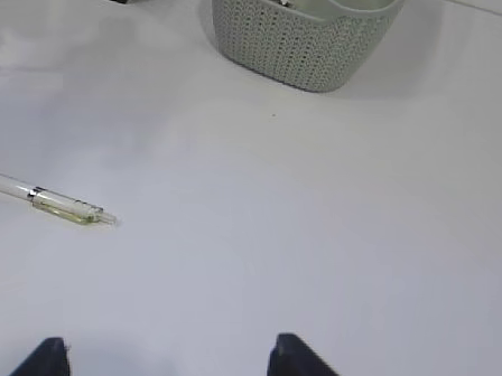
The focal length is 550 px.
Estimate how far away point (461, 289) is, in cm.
38.4
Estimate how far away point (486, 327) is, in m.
0.370
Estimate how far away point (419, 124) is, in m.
0.471
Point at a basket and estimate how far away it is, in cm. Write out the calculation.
Pixel: (310, 41)
Opposite edges: (217, 40), (379, 40)
Size in the image = 379 − 217 = 162 px
Actual size ≈ 13.4 cm
Depth = focal length × actual size ÷ size in the image = 550 × 13.4 ÷ 162 = 45.5 cm
